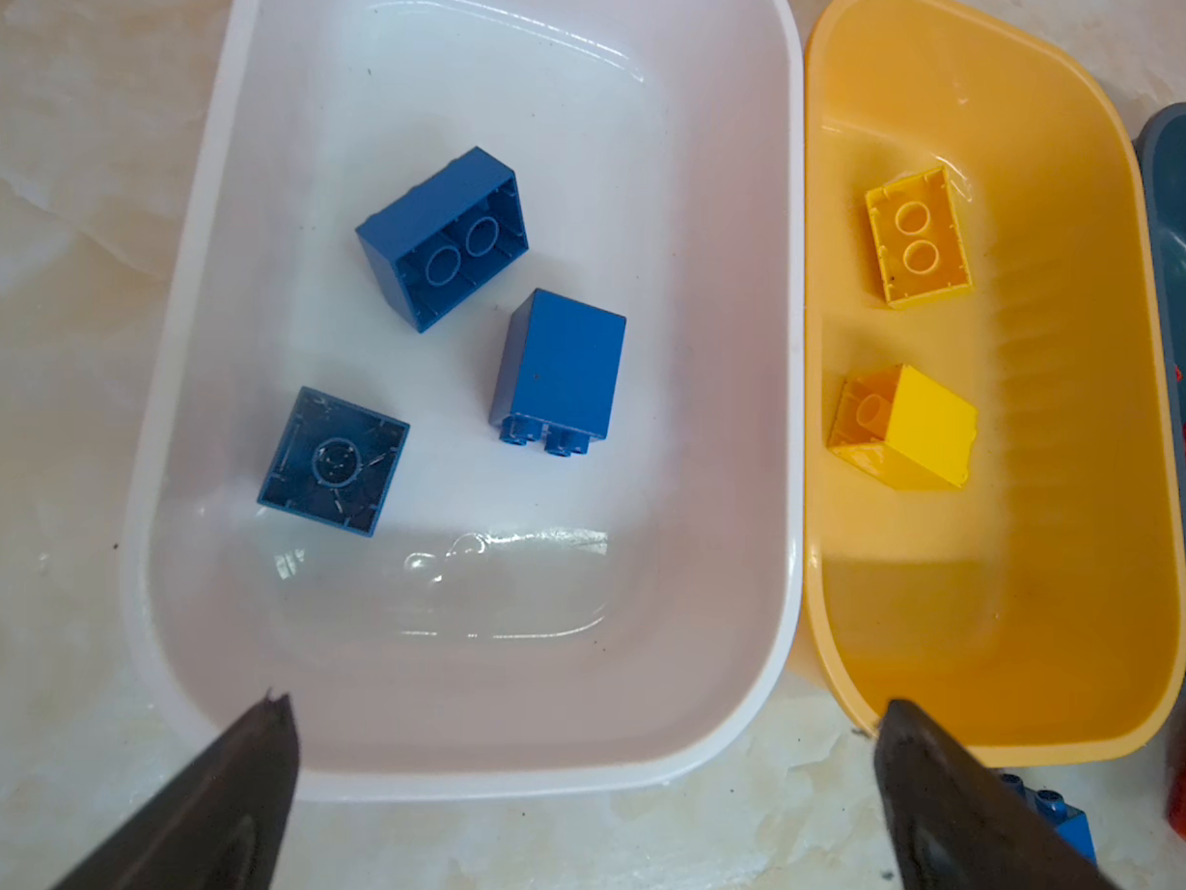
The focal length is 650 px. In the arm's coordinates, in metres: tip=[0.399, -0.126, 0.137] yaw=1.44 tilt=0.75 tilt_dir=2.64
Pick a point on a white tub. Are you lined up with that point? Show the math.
White tub: pixel (214, 294)
Going straight down, the gripper lands at: (455, 617)
Error right in the image ≈ -0.067 m
Error up in the image ≈ 0.078 m
Image right, in the arm's axes = (cos(yaw), sin(yaw)) = (cos(1.44), sin(1.44)) = (0.130, 0.991)
Image up, in the arm's axes = (-sin(yaw), cos(yaw)) = (-0.991, 0.130)
Move = error right * image right + error up * image up = -0.067 * (0.130, 0.991) + 0.078 * (-0.991, 0.130) = (-0.086, -0.056) m
Goal = tip + move = (0.399, -0.126) + (-0.086, -0.056) = (0.313, -0.182) m
Length of the move = sqrt((-0.086)^2 + (-0.056)^2) = 0.103 m
Lined up (within 0.02 m)? 0.103 >= 0.02, so no
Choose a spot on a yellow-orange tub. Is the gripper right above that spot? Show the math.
Yellow-orange tub: pixel (1075, 596)
Going straight down, the gripper lands at: (455, 617)
Error right in the image ≈ 0.241 m
Error up in the image ≈ -0.001 m
Image right, in the arm's axes = (cos(yaw), sin(yaw)) = (cos(1.44), sin(1.44)) = (0.130, 0.991)
Image up, in the arm's axes = (-sin(yaw), cos(yaw)) = (-0.991, 0.130)
Move = error right * image right + error up * image up = 0.241 * (0.130, 0.991) + (-0.001) * (-0.991, 0.130) = (0.032, 0.239) m
Goal = tip + move = (0.399, -0.126) + (0.032, 0.239) = (0.431, 0.113) m
Length of the move = sqrt(0.032^2 + 0.239^2) = 0.241 m
Lined up (within 0.02 m)? 0.241 >= 0.02, so no
